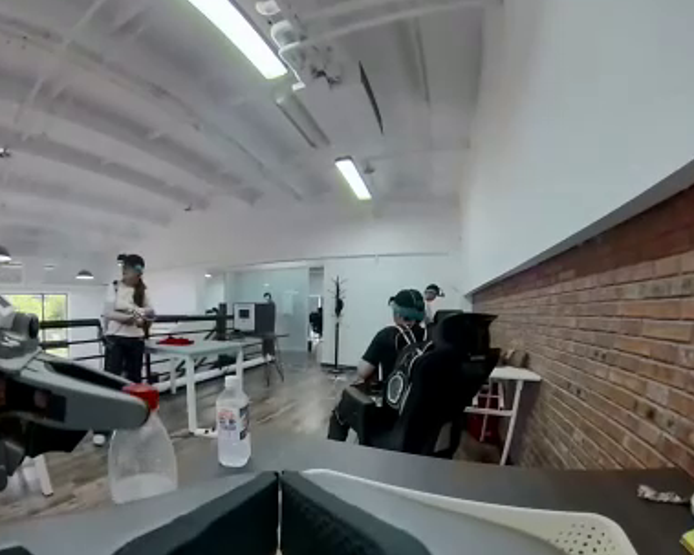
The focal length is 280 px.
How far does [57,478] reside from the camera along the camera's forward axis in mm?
859

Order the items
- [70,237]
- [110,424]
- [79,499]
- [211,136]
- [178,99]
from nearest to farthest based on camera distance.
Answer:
[110,424] < [79,499] < [178,99] < [211,136] < [70,237]

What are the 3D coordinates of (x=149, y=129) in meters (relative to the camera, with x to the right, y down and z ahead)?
(-2.533, -2.189, 3.068)

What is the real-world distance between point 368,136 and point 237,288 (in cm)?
386.1

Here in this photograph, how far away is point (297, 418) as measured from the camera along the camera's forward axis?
2.60 m

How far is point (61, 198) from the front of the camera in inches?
131.74

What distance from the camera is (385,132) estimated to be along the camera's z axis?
3319 mm

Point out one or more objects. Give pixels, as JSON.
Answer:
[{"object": "box", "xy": [572, 539]}]

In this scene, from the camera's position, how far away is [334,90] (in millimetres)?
2105

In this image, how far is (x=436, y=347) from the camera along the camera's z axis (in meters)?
1.16

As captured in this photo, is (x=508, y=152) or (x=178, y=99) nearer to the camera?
(x=508, y=152)

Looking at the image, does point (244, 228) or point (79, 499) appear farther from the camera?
point (244, 228)

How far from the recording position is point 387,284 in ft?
16.43

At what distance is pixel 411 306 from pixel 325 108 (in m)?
1.83

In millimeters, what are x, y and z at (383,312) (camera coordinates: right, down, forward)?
(656, 602, 4953)

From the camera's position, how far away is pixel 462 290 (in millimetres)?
4606

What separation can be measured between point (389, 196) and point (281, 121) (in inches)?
96.69

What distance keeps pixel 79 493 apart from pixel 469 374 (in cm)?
233.7
